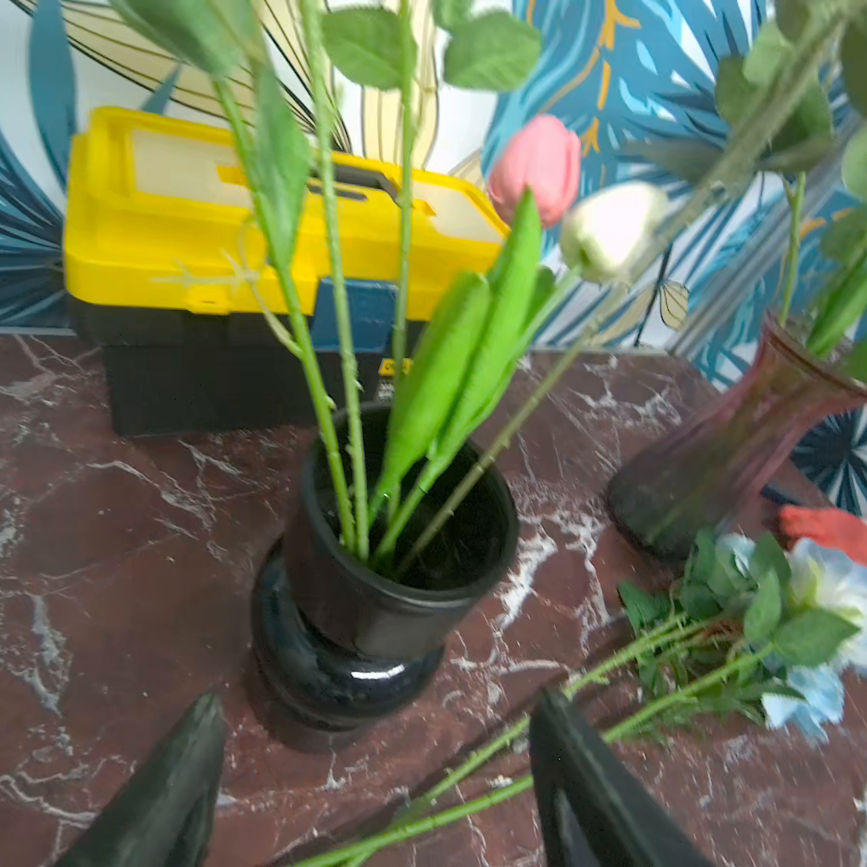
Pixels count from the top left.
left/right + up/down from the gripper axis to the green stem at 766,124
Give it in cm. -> right by 13.4, up by 10.1
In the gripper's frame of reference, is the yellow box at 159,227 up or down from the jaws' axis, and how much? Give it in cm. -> up by 6.1
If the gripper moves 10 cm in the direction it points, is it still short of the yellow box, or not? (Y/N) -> Y
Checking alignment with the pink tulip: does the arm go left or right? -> right
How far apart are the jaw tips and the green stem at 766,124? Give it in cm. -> 21.3
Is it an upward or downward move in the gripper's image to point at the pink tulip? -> up
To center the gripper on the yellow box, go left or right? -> left
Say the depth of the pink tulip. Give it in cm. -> 20.9
